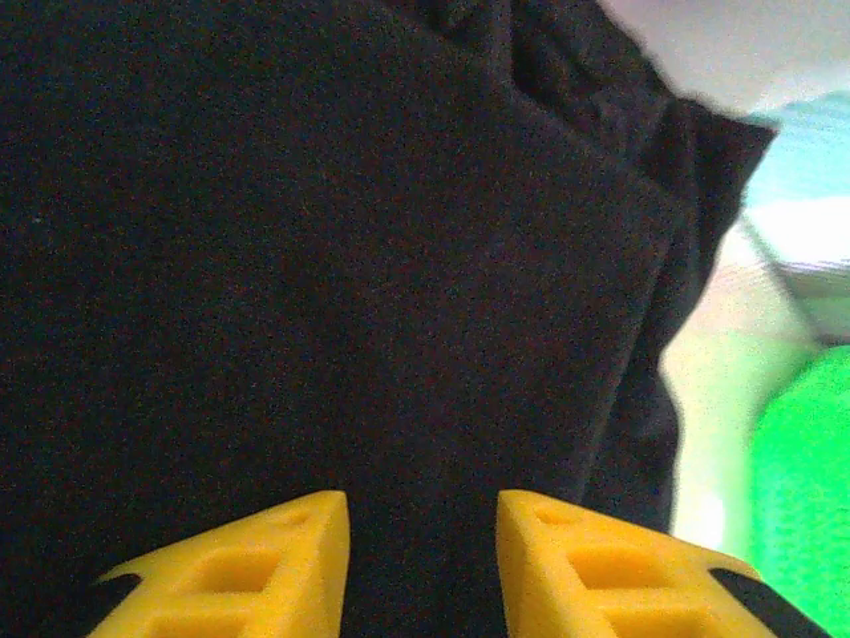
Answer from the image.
1. Are the gripper and the t-shirt located at column 332, row 239 aligned to within 1 inch?
No
2. how far ahead along the gripper direction is the t-shirt located at column 332, row 239
1.0 inches
3. What direction, left or right, puts the gripper in line with the basket located at column 804, row 479?
Right
4. Tell me how far into the scene the basket located at column 804, row 479 sits, measured from the camera.
10.5 inches
